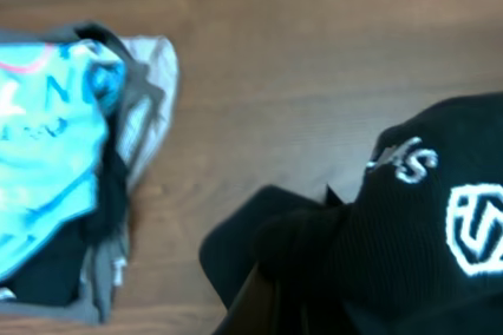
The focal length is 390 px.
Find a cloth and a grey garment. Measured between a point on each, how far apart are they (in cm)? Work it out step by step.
Cloth: at (11, 126), depth ~ 29.7 cm
Grey garment: at (90, 310), depth ~ 35.1 cm
Offset in the image plane ~ 17.3 cm
Depth offset = 35.1 - 29.7 = 5.4 cm
Straight-line distance = sqrt(offset in the image plane**2 + depth offset**2) = sqrt(17.3**2 + 5.4**2) = 18.1 cm
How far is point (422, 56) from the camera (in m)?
0.46
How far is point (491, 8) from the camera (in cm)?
47.7
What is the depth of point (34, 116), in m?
0.30
